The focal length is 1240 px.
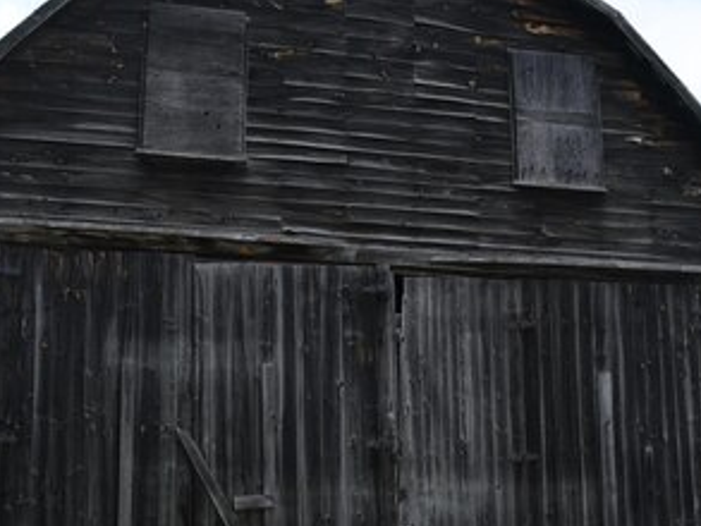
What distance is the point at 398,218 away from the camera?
530 inches

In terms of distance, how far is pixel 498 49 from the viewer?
14.3m

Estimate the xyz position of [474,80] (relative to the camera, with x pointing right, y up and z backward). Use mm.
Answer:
(1429, 2103, -14105)

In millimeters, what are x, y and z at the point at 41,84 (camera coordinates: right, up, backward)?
(-3096, 1788, -12283)

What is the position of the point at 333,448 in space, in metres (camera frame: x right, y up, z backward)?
(-0.17, -1.89, -12.76)

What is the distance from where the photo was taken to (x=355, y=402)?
42.4 ft

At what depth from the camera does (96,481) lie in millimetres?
11906

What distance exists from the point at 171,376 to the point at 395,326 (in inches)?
98.0

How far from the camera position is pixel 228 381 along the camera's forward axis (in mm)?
12437

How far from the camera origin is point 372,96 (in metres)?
13.6

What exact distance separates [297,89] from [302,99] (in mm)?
116

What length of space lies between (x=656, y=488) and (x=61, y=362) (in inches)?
268

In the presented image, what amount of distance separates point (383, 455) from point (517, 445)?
1593 millimetres

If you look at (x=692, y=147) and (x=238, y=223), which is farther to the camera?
(x=692, y=147)

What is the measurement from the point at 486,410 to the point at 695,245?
347 centimetres

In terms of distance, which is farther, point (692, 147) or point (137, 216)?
point (692, 147)

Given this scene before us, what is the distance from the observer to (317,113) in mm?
13277

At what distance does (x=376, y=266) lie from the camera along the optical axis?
13.2 metres

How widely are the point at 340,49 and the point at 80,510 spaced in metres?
5.57

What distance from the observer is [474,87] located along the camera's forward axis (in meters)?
14.1
